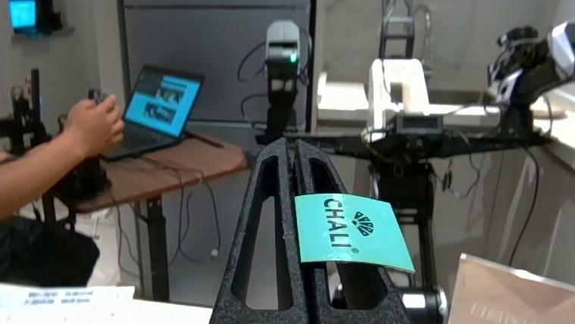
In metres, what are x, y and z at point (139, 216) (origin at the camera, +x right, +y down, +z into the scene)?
(-0.462, 0.168, 1.495)

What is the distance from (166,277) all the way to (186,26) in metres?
0.805

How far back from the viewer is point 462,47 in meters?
2.065

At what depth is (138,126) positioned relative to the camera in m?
1.494

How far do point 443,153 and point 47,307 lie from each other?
102.2 cm

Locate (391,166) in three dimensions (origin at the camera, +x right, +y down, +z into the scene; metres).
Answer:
(0.272, 0.015, 1.331)

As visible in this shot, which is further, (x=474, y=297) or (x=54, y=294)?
(x=54, y=294)

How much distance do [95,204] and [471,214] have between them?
4.053 ft

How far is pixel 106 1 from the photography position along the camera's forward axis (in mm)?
1555

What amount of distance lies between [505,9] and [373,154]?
1.069 m

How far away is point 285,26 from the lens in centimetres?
113.5

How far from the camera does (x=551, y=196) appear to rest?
136.5 cm

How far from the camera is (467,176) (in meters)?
1.658

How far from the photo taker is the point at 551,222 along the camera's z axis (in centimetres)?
135.7

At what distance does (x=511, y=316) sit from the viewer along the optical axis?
412 mm

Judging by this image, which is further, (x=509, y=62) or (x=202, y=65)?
(x=202, y=65)

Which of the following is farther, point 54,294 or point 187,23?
point 187,23

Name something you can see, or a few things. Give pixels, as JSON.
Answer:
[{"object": "teal paper tea tag", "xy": [353, 235]}]
